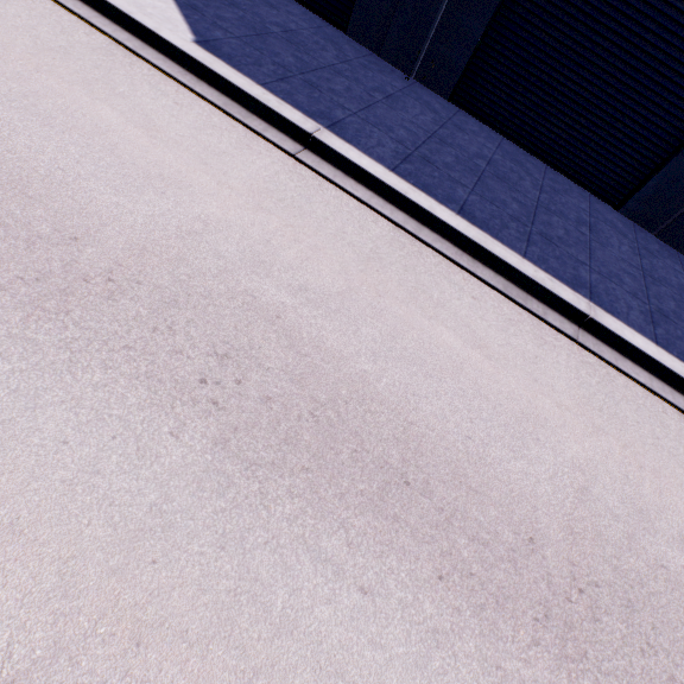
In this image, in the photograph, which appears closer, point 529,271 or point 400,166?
point 529,271

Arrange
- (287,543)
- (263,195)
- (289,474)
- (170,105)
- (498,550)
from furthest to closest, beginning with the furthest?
(170,105), (263,195), (498,550), (289,474), (287,543)

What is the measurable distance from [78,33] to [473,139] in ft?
23.7

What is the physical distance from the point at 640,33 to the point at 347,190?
7.37 meters

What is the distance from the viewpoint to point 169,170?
461 centimetres

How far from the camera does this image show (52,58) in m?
5.08

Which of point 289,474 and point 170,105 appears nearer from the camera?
point 289,474

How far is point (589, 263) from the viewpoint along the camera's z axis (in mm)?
6831

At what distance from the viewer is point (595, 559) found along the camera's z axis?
138 inches

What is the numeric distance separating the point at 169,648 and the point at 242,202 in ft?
14.3

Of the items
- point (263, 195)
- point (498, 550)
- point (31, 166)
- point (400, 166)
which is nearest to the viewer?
point (498, 550)

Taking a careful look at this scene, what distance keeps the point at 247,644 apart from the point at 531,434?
339 cm

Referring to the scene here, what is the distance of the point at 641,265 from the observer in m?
7.72

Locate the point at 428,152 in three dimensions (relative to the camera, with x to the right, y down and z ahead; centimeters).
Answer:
(159, -348, 710)

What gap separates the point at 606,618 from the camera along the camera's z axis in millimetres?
3190

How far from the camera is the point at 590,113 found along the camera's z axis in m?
8.78

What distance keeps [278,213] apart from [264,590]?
13.4 ft

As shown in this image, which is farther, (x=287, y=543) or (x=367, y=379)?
(x=367, y=379)

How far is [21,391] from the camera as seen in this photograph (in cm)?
266

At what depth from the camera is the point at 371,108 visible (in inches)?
289

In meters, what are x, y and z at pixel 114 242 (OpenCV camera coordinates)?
(-2.18, -0.94, 3.70)

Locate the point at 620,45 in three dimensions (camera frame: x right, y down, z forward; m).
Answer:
(5.74, -6.09, 7.96)

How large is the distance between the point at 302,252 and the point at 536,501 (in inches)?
145
